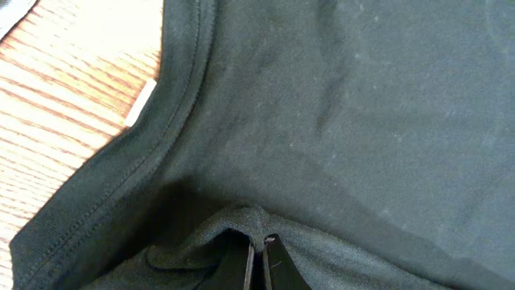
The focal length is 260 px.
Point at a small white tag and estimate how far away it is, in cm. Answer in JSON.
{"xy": [142, 102], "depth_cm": 13.8}
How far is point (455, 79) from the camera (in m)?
0.188
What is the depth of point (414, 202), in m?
0.184
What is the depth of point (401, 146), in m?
0.179
